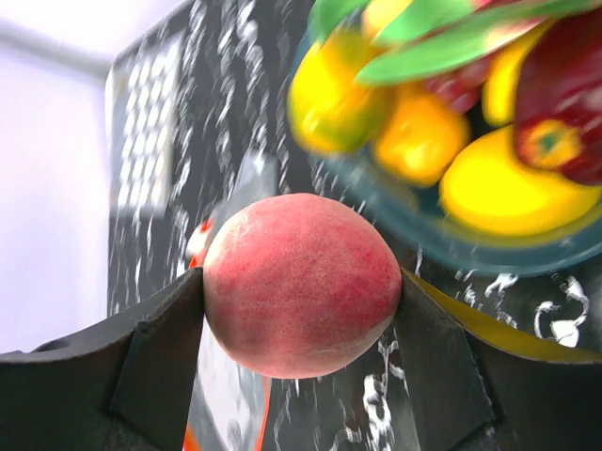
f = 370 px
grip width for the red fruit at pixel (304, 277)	6.9cm
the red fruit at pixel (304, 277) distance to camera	11.8cm
